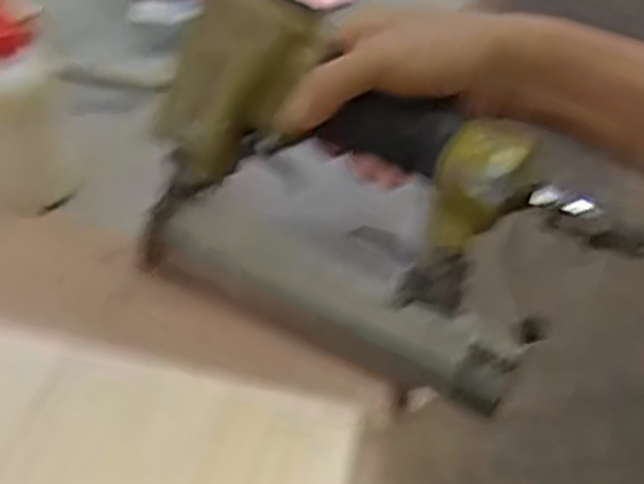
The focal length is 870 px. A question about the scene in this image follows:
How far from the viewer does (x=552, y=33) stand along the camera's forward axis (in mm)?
415

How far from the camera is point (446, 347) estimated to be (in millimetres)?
431

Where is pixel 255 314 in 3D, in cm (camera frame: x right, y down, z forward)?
(-3.6, 3.9, 46.9)

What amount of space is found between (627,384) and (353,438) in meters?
0.898

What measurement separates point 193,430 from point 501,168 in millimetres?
191

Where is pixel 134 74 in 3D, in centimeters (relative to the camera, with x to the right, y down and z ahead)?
(-13.4, -12.0, 61.8)

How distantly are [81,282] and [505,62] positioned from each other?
0.882ft

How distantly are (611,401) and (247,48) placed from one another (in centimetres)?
94.6

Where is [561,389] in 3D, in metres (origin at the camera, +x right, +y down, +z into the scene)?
(0.333, 0.206, 1.219)

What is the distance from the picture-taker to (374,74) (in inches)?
17.08

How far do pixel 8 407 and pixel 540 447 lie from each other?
974 mm

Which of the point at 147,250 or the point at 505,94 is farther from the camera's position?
the point at 147,250

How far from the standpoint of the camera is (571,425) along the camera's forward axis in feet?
4.020

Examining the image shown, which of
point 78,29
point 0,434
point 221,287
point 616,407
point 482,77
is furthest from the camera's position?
point 616,407

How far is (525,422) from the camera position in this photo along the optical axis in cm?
122.8

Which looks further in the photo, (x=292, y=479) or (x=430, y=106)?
(x=430, y=106)

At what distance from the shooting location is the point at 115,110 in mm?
603

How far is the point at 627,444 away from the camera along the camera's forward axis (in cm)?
122.0

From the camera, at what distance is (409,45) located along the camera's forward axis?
425 mm

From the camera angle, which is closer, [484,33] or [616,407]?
[484,33]

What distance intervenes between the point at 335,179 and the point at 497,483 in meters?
0.879

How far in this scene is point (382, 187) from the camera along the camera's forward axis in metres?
0.449

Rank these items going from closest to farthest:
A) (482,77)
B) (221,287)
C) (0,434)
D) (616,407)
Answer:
(0,434) < (482,77) < (221,287) < (616,407)
